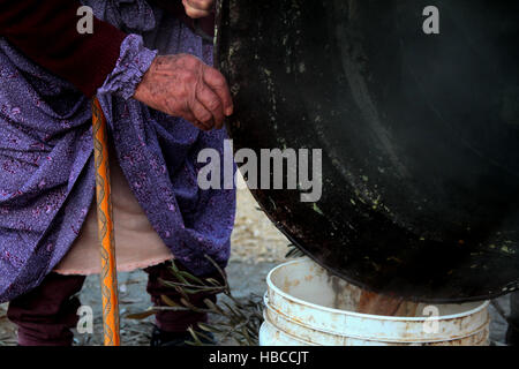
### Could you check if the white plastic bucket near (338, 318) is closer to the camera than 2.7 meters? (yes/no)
Yes.

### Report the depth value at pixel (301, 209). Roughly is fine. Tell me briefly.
Along the camera's viewing axis, pixel (301, 209) is 1.2 meters out.

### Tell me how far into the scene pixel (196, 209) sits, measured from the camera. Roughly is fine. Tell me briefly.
The estimated depth of pixel (196, 209) from the camera is 1.7 meters.

